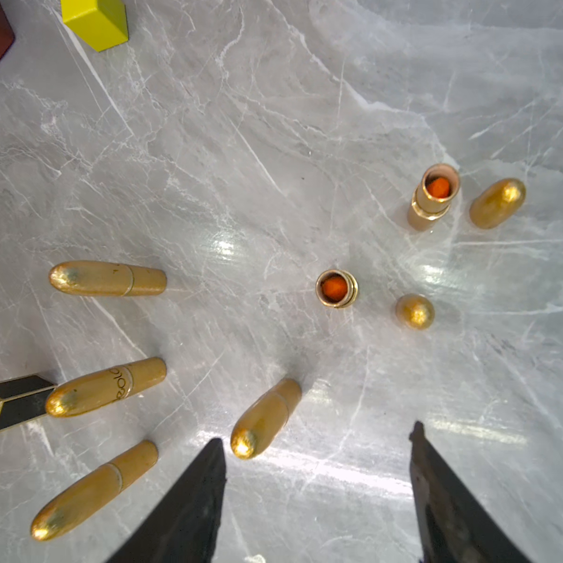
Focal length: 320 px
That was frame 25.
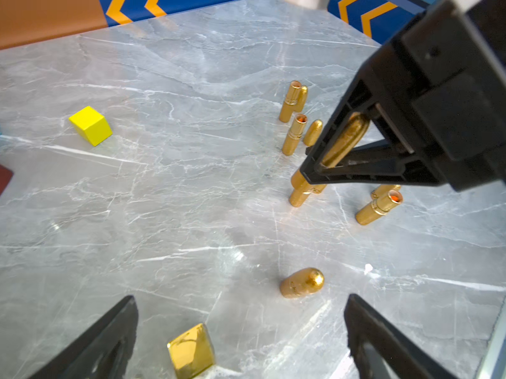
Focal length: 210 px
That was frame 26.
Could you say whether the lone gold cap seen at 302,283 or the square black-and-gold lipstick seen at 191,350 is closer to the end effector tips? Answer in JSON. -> {"answer": "square black-and-gold lipstick"}
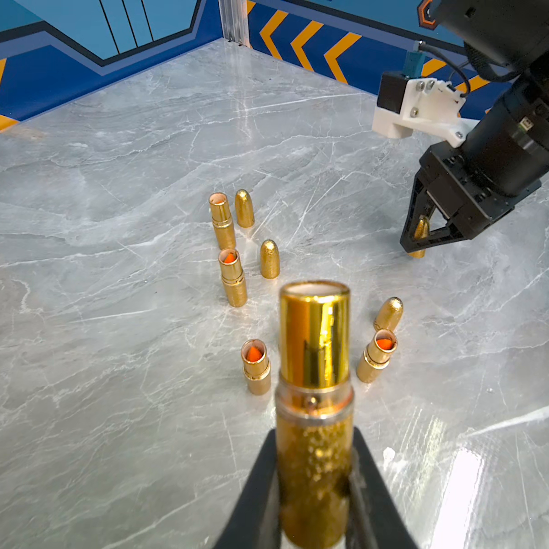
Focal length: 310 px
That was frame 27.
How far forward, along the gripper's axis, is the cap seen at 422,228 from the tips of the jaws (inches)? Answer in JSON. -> {"answer_in": 8.4}
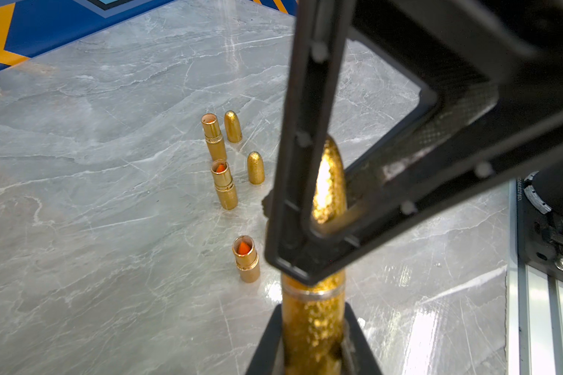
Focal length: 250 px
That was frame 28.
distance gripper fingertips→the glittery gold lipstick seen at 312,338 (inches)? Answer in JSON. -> {"answer_in": 1.1}
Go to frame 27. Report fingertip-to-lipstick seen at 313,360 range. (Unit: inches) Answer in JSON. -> {"answer_in": 1.7}
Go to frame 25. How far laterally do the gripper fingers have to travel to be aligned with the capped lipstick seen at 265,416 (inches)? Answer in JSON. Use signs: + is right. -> {"right_in": -1.0}
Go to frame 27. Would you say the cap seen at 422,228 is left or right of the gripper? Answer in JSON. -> {"answer": "right"}
